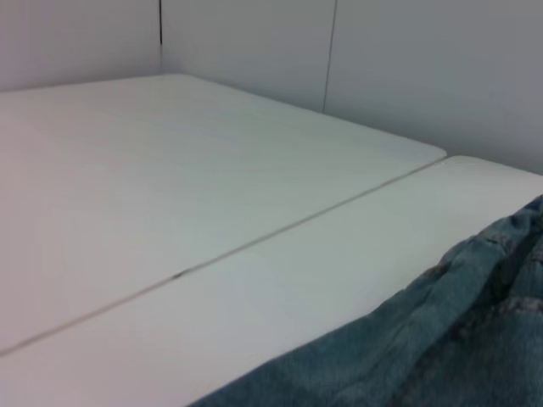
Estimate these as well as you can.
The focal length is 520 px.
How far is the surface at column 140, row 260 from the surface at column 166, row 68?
29 inches
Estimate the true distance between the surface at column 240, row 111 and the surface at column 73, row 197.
15 inches
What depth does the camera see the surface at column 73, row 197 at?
19 inches
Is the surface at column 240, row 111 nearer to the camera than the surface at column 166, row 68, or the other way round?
the surface at column 240, row 111
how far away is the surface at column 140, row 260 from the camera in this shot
16 inches
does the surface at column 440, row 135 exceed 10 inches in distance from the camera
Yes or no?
yes
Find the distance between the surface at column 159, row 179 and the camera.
22 inches
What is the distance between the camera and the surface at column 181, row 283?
15 inches
